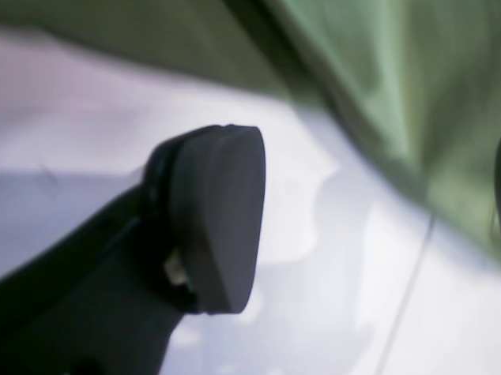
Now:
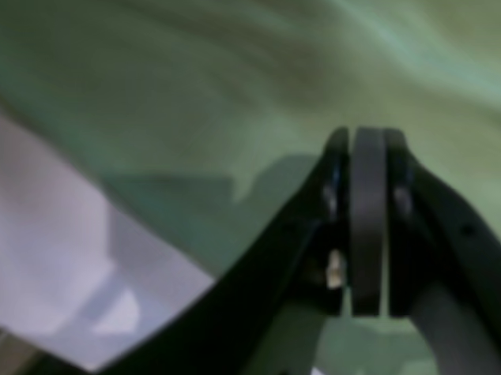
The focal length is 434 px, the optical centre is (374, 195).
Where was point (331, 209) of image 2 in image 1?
on the gripper
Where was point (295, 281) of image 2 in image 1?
on the gripper
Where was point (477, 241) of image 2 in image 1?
on the gripper
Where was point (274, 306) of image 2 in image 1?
on the gripper
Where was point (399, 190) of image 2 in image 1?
on the gripper
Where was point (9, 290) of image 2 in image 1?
out of view
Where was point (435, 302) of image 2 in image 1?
on the gripper
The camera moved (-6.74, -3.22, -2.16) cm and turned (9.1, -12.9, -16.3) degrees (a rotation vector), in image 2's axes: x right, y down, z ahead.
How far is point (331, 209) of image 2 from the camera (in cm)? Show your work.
Match in image 1: it moves with the camera, so can't triangulate
Estimated depth ≈ 8.7 cm
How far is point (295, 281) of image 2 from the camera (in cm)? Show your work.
Match in image 1: it moves with the camera, so can't triangulate
Estimated depth ≈ 7.0 cm
